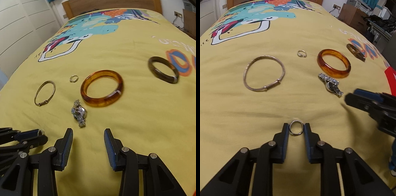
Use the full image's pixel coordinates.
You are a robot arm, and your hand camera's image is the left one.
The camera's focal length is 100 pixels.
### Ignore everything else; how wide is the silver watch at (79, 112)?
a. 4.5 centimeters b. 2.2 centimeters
b

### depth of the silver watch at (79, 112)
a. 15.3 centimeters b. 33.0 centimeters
a

